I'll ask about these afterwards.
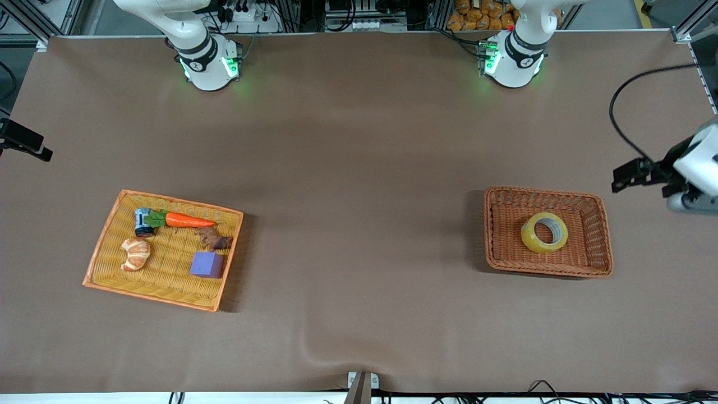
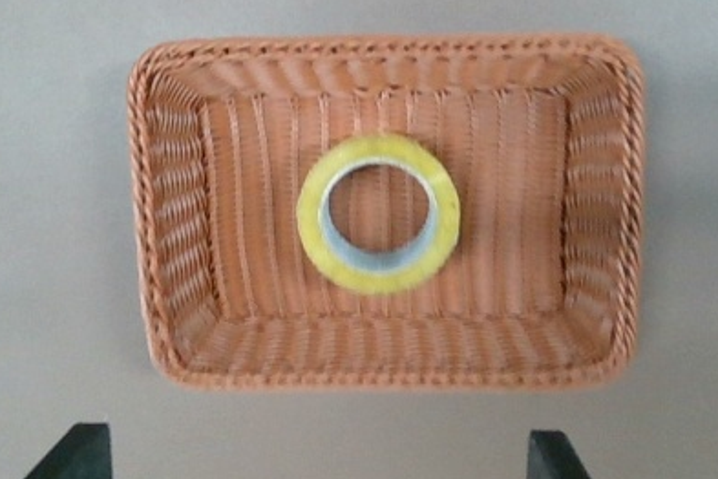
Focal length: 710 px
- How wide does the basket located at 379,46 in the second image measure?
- I'd put it at 242 mm.
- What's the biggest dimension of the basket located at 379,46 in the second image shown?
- Roughly 344 mm.
